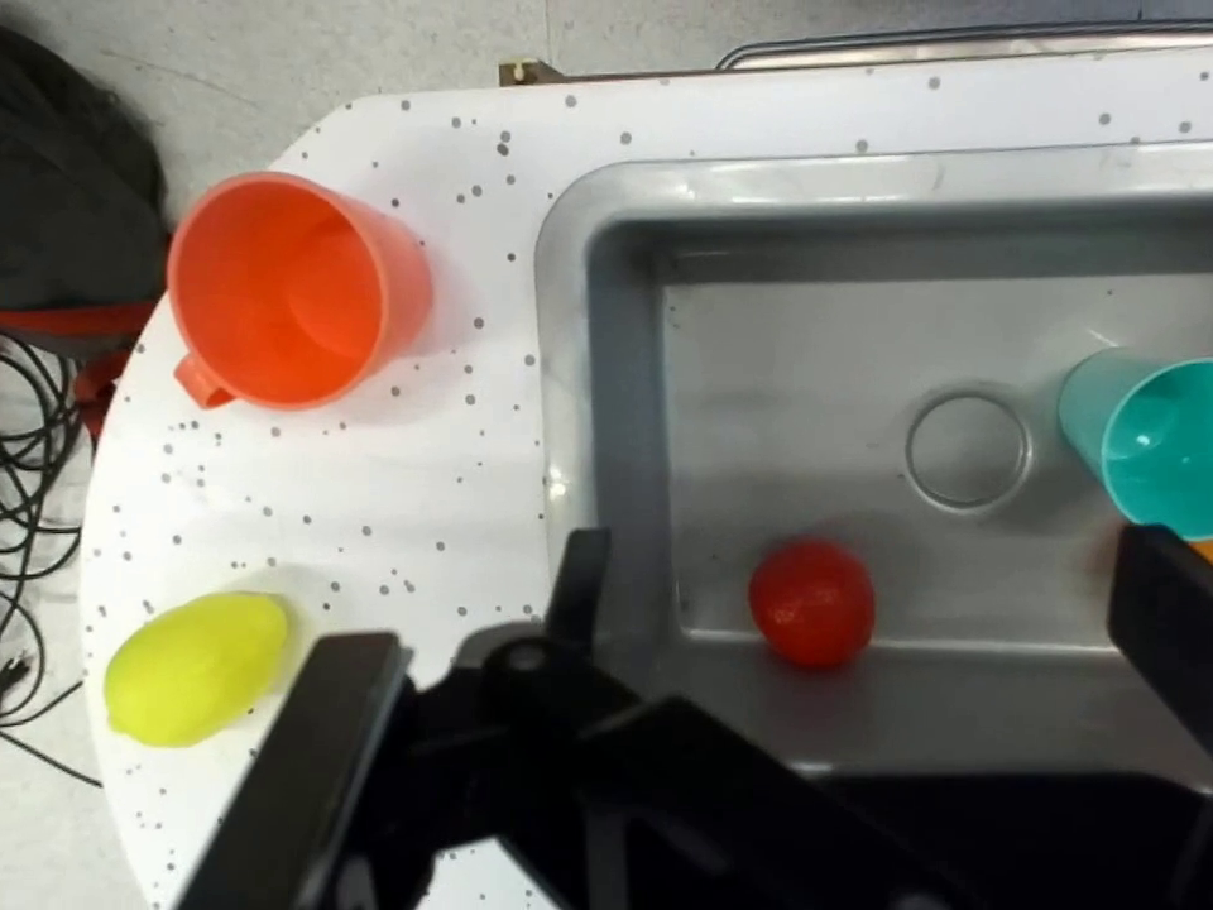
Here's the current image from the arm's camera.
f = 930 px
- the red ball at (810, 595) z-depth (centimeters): 29.4
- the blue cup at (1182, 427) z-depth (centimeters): 26.8
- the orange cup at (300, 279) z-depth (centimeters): 25.8
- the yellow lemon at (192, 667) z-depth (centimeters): 26.4
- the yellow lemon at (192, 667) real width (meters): 0.037
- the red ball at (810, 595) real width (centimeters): 3.9
